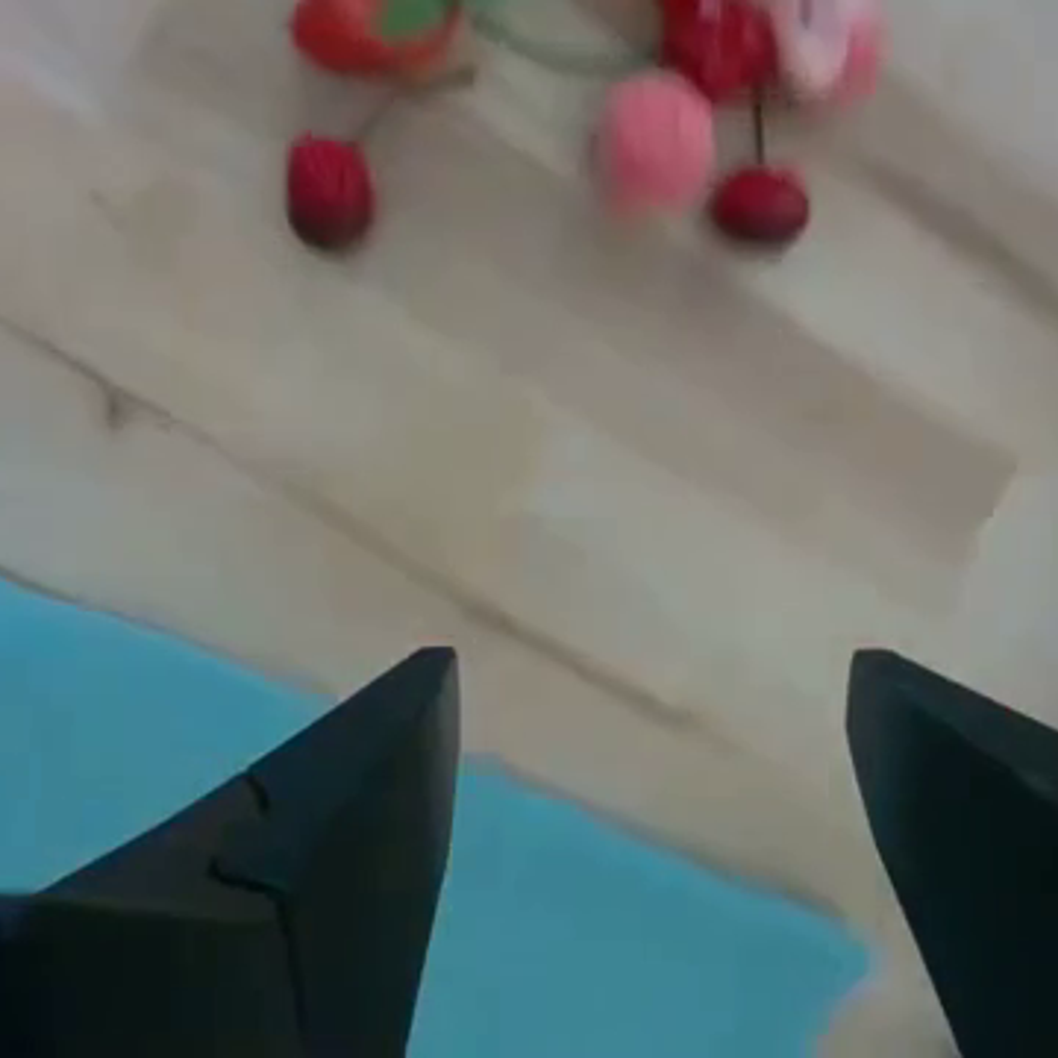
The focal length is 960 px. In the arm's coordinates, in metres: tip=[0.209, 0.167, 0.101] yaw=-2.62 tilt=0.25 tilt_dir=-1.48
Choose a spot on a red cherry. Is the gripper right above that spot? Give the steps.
Red cherry: pixel (330, 174)
Going straight down, the gripper lands at: (583, 547)
Error right in the picture ≈ -0.053 m
Error up in the picture ≈ 0.078 m
Picture right, in the arm's axes = (cos(yaw), sin(yaw)) = (cos(-2.62), sin(-2.62)) = (-0.867, -0.498)
Picture up, in the arm's axes = (-sin(yaw), cos(yaw)) = (0.498, -0.867)
Move = error right × picture right + error up × picture up = -0.053 × (-0.867, -0.498) + 0.078 × (0.498, -0.867) = (0.085, -0.041) m
Target = tip + move = (0.209, 0.167) + (0.085, -0.041) = (0.294, 0.126) m
Length of the move = √(0.085² + (-0.041)²) = 0.094 m
Lined up (within 0.02 m)? 0.094 ≥ 0.02, so no
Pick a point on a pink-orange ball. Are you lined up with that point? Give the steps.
Pink-orange ball: pixel (656, 145)
Going straight down, the gripper lands at: (583, 547)
Error right in the picture ≈ 0.013 m
Error up in the picture ≈ 0.086 m
Picture right, in the arm's axes = (cos(yaw), sin(yaw)) = (cos(-2.62), sin(-2.62)) = (-0.867, -0.498)
Picture up, in the arm's axes = (-sin(yaw), cos(yaw)) = (0.498, -0.867)
Move = error right × picture right + error up × picture up = 0.013 × (-0.867, -0.498) + 0.086 × (0.498, -0.867) = (0.032, -0.081) m
Target = tip + move = (0.209, 0.167) + (0.032, -0.081) = (0.241, 0.086) m
Length of the move = √(0.032² + (-0.081)²) = 0.087 m
Lined up (within 0.02 m)? 0.087 ≥ 0.02, so no
